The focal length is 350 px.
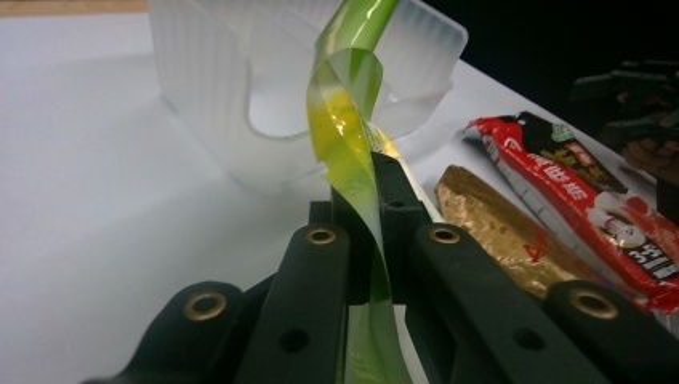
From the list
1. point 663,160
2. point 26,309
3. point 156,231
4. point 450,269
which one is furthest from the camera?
point 663,160

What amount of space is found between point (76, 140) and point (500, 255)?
26.8 cm

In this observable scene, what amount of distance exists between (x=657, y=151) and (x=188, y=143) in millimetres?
474

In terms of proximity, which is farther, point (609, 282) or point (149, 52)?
point (149, 52)

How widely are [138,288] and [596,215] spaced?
32.2 centimetres

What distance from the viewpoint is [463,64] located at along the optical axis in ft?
1.822

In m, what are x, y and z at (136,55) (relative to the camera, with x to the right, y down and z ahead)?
(-0.167, -0.113, 0.284)

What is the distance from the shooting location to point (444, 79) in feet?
1.071

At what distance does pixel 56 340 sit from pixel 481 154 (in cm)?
35.9

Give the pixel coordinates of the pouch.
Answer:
[353, 152]

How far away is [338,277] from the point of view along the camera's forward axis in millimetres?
65

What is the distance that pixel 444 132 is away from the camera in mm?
370

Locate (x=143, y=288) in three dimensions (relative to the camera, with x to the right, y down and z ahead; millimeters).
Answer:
(-92, 45, 162)

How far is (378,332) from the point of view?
9.0cm

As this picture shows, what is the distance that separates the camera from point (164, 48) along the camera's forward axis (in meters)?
0.223

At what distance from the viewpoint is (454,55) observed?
0.316m

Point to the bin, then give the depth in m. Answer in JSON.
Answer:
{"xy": [242, 96], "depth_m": 0.177}

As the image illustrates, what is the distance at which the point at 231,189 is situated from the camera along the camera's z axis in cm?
22.0

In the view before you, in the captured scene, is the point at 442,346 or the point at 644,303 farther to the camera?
the point at 644,303
